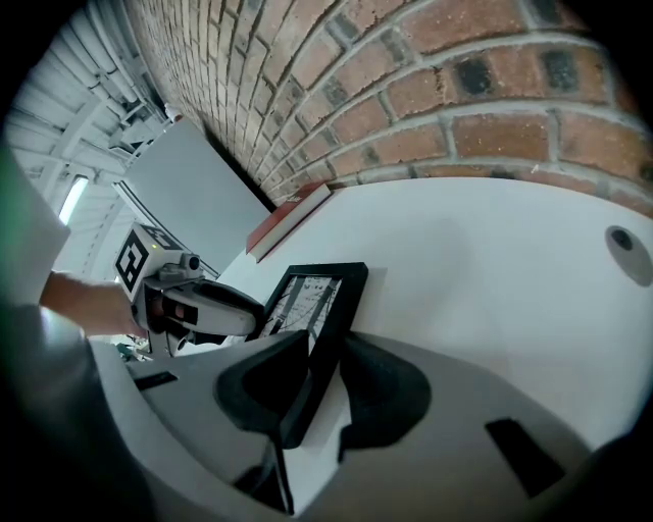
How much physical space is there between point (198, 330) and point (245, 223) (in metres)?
0.835

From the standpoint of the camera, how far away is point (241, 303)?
178 mm

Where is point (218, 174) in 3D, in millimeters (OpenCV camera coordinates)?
(-591, -452, 679)

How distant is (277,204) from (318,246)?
819mm

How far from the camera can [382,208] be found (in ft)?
0.663

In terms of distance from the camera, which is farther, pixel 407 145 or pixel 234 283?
pixel 234 283

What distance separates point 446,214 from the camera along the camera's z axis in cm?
13.0

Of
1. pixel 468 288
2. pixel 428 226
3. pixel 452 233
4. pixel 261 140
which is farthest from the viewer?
pixel 261 140

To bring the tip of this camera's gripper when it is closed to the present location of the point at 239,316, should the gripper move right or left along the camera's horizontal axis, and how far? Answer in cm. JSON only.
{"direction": "left", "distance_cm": 8.1}

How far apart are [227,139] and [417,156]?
0.896 meters

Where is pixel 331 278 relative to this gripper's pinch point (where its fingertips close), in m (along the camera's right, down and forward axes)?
(0.010, -0.033, 0.041)

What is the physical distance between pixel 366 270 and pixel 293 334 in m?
0.081

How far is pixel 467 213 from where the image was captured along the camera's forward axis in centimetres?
11.5

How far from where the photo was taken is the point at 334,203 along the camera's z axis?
0.314 meters

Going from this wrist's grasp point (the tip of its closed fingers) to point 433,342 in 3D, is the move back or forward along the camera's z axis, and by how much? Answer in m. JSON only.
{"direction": "back", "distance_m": 0.029}

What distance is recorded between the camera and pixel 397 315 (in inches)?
4.04

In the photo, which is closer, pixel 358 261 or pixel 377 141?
pixel 358 261

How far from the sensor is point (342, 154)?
270 millimetres

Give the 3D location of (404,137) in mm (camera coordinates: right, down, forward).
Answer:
(104, -164, 165)

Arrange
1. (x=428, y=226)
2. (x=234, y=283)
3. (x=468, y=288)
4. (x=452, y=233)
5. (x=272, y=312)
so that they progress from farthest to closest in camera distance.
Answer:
(x=234, y=283) > (x=272, y=312) > (x=428, y=226) > (x=452, y=233) > (x=468, y=288)

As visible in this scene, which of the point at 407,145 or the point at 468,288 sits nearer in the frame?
the point at 468,288

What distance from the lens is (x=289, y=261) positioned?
0.255 metres

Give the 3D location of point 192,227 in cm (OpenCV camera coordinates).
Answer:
(-73.4, -16.3, 67.4)

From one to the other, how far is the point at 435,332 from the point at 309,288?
11.7 cm

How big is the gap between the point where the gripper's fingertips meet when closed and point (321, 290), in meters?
0.045

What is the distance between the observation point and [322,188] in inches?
13.64

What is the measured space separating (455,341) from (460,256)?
6.5 centimetres
